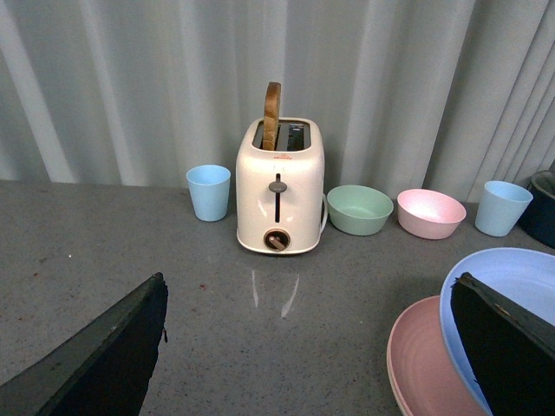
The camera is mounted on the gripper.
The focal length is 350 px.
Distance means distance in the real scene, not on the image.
Euclidean the spot at pixel x=37, y=154–the spot at pixel x=127, y=141 - 22.4 centimetres
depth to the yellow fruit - yellow fruit not visible
viewer distance to the spot at pixel x=508, y=57 - 56.3 centimetres
pink plate (x, y) - x=425, y=364
